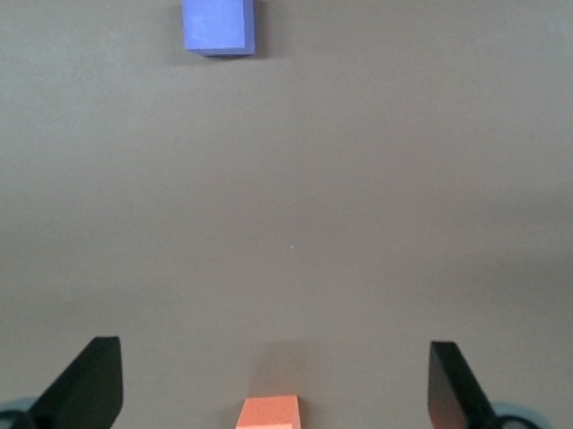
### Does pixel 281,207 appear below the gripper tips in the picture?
No.

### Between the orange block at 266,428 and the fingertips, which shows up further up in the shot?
In the shot, the fingertips appear further up.

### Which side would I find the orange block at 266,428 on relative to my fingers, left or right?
Left.

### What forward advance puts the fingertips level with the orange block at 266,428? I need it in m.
About 0.359 m along the axis.

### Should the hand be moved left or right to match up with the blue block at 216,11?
Left.

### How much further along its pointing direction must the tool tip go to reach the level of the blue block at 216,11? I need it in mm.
Around 360 mm to go.

